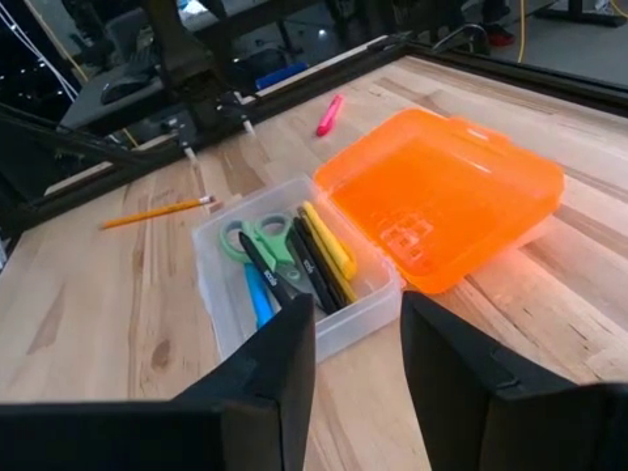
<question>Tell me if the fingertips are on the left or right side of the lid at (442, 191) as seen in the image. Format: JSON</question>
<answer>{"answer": "left"}</answer>
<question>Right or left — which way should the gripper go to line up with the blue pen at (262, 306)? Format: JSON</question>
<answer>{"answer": "left"}</answer>
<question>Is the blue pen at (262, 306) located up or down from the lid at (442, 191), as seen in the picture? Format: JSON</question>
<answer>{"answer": "down"}</answer>
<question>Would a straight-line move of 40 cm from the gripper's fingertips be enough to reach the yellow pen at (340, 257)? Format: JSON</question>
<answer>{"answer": true}</answer>
